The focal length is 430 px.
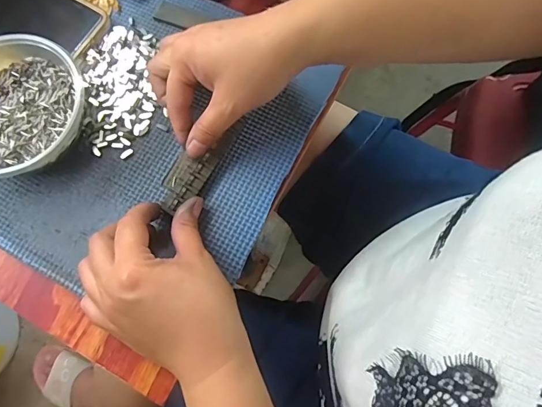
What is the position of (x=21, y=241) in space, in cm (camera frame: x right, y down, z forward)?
(-19.4, 2.9, 31.7)

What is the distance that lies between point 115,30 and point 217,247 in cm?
21.7

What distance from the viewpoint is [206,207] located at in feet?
1.079

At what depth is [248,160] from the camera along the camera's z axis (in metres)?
0.339

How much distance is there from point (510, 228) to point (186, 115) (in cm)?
21.4

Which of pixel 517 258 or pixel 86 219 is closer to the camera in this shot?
pixel 517 258

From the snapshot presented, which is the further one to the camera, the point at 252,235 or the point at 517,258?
the point at 252,235

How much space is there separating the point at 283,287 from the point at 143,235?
33.52 inches

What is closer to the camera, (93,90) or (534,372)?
(534,372)

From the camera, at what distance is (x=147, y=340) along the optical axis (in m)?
0.259

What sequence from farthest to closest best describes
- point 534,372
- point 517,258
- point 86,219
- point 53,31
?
point 53,31, point 86,219, point 517,258, point 534,372

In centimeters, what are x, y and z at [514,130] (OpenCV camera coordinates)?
(35.0, -10.7, 64.7)

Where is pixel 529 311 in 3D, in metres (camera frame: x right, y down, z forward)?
(0.107, 0.045, 0.190)

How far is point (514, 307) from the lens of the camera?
0.195m

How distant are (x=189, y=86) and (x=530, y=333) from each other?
0.237m

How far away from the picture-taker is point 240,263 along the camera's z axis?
12.59 inches

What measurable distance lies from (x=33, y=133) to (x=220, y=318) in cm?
20.7

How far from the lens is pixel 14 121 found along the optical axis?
321 mm

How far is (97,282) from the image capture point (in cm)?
26.4

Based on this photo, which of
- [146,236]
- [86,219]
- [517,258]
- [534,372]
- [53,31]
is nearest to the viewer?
[534,372]

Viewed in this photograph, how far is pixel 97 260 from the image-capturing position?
27.3cm

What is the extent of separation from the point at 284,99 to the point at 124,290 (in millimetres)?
200

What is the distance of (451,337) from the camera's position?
207 mm
